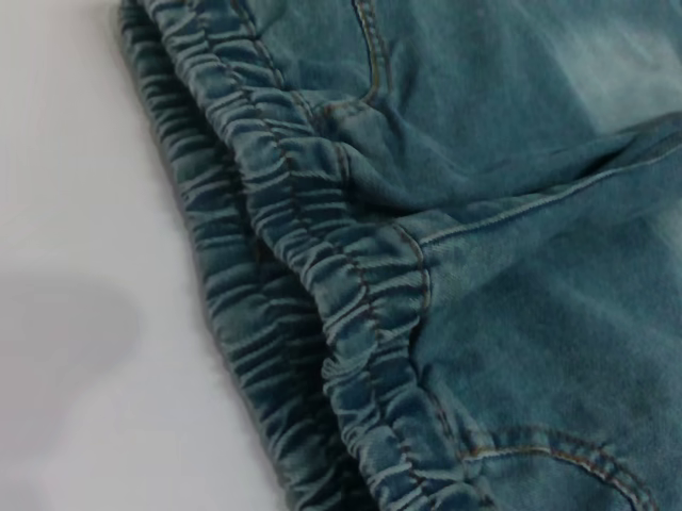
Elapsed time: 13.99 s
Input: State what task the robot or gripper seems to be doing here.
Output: Probably handling or folding clothing
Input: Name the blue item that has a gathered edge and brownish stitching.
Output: Elastic-waist denim bottoms
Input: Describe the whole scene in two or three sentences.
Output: A blue denim garment with a gathered elastic waistband lies on a plain white surface. Its fabric is creased, with curved pocket seams and a faded patch near the right side. A soft grey shadow falls on the bare surface at the left.
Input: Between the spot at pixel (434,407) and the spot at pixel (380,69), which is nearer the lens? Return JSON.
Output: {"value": "spot at pixel (434,407)"}
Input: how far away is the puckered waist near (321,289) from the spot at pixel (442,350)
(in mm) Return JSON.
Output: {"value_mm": 65}
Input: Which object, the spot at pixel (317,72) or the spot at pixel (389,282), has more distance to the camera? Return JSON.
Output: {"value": "spot at pixel (317,72)"}
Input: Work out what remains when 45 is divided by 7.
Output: A remainder of 3
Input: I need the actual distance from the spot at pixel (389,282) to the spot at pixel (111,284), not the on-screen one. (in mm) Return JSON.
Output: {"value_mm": 87}
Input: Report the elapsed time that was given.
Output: The elapsed time is 13.99 s.
